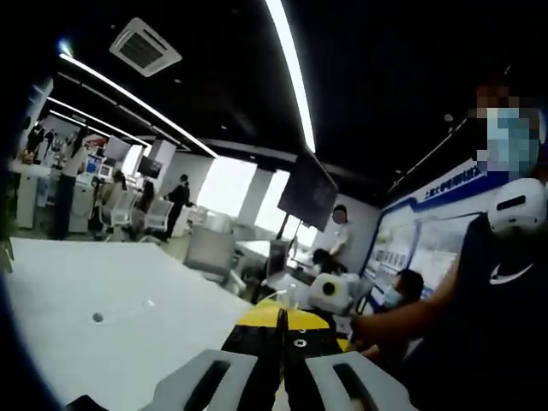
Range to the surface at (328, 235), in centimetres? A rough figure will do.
It's roughly 442 cm from the lens.
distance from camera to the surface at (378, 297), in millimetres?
The surface at (378, 297) sits about 2448 mm away.
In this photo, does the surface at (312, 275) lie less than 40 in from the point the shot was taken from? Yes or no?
No
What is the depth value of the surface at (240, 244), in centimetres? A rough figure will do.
Roughly 236 cm.
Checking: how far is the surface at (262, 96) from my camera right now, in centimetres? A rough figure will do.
It's about 234 cm away.
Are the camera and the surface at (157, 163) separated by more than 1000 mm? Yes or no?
Yes
